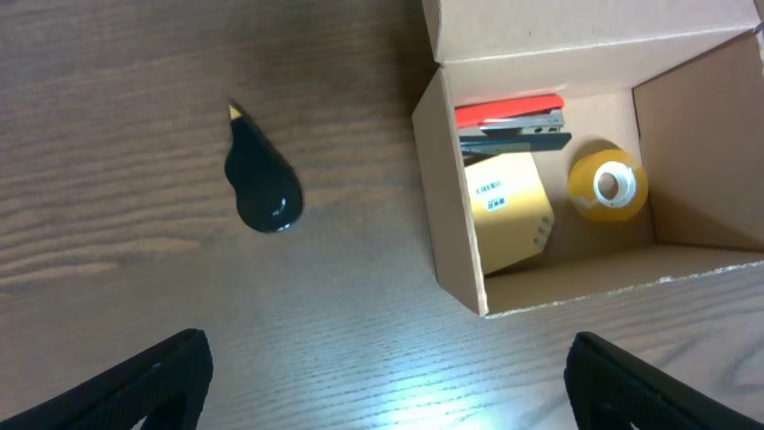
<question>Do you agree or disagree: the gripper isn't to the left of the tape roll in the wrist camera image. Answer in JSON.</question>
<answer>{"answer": "disagree"}</answer>
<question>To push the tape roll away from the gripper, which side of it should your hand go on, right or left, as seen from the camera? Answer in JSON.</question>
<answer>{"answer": "left"}</answer>
